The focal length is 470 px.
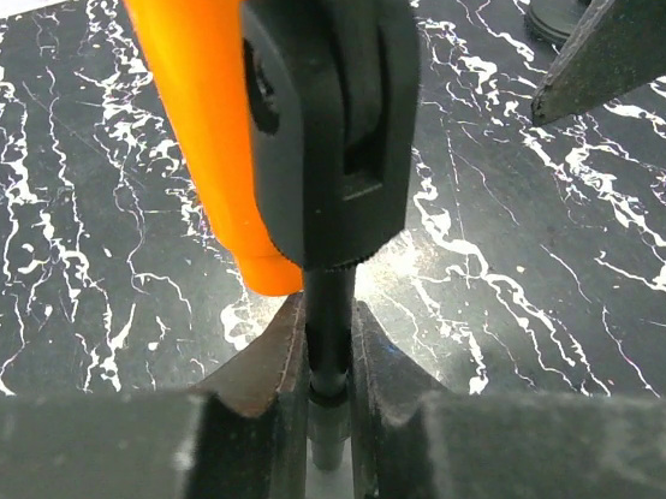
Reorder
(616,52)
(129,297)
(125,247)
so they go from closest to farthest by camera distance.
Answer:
1. (616,52)
2. (129,297)
3. (125,247)

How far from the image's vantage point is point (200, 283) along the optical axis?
1.156ft

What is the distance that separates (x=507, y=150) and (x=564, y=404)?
15.98 inches

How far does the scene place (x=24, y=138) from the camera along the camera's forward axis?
453mm

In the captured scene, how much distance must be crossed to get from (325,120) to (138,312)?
1.063 ft

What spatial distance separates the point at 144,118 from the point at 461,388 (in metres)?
0.376

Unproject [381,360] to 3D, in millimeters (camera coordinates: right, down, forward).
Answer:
(10, 22, 93)

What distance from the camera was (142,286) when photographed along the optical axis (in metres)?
0.354

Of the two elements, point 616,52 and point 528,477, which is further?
point 616,52

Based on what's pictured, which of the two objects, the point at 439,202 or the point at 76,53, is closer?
the point at 439,202

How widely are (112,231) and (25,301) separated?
0.265 ft

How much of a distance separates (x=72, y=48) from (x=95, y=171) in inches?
8.13

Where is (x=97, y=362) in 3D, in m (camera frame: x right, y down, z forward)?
(-0.162, 0.078, 0.323)

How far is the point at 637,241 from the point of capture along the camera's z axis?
34.9 centimetres

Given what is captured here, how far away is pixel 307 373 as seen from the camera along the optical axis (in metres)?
0.109

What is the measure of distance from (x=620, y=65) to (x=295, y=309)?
0.139m

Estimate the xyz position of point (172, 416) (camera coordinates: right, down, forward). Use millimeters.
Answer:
(-11, 12, 33)

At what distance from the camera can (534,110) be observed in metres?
0.166

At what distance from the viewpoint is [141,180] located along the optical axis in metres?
0.412

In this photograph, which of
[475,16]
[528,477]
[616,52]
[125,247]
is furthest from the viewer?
[475,16]

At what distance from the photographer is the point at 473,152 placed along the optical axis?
40.6 centimetres

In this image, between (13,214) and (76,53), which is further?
(76,53)

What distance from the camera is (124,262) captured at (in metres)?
0.367
